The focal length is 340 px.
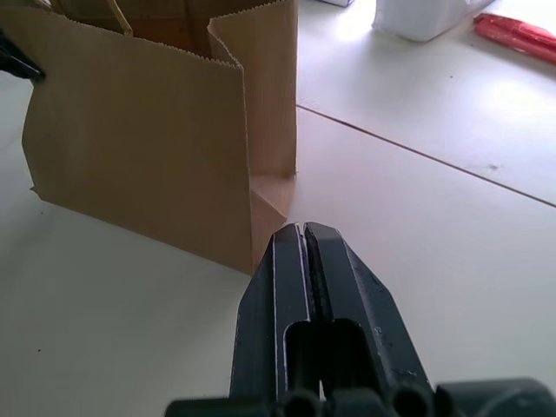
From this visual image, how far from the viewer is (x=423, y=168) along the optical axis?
0.292 m

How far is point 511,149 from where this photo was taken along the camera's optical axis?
307 mm

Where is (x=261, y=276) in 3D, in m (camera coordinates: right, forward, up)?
(-0.003, 0.072, -0.014)

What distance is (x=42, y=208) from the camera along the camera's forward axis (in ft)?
0.891

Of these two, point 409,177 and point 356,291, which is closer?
point 356,291

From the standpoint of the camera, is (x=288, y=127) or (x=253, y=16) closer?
(x=253, y=16)

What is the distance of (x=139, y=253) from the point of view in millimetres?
243

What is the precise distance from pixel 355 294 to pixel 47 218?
278mm

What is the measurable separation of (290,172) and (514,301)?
17.9 centimetres

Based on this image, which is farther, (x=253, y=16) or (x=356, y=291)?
(x=253, y=16)

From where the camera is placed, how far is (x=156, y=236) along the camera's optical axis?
0.798ft

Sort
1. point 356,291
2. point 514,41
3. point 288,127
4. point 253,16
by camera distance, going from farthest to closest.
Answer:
point 514,41 > point 288,127 > point 253,16 > point 356,291

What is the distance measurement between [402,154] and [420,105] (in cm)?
7.9

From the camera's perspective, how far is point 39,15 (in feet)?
0.535

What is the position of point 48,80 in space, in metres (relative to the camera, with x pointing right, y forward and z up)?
(-0.126, 0.190, 0.072)

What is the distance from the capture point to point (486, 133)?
12.58 inches

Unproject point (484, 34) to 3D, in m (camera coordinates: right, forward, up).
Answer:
(0.256, 0.411, 0.213)

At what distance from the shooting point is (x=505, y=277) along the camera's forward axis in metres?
0.235

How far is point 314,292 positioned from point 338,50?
1.333 feet

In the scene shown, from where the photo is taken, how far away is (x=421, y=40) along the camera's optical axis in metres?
0.407

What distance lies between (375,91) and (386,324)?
341mm

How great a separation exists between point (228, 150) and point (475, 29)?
1.383 ft

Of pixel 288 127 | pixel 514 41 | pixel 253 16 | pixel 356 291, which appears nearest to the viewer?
pixel 356 291
